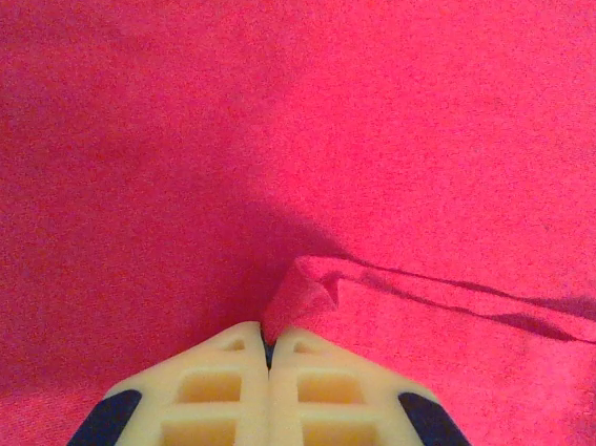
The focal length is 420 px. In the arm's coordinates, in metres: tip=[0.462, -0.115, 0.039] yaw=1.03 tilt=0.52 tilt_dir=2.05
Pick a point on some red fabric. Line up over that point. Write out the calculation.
Red fabric: at (300, 294)
Spot straight below the gripper: (252, 326)
Gap right in the picture ≈ 0.012 m
Gap up in the picture ≈ 0.009 m
Picture right, in the arm's axes = (cos(yaw), sin(yaw)) = (cos(1.03), sin(1.03)) = (0.515, 0.857)
Picture up, in the arm's axes = (-sin(yaw), cos(yaw)) = (-0.857, 0.515)
Move = gap right × picture right + gap up × picture up = 0.012 × (0.515, 0.857) + 0.009 × (-0.857, 0.515) = (-0.002, 0.015) m
Goal = tip + move = (0.462, -0.115) + (-0.002, 0.015) = (0.460, -0.100) m
Distance to move = √((-0.002)² + 0.015²) = 0.015 m
Lined up to begin with (within 0.02 m)? 0.015 < 0.02, so yes
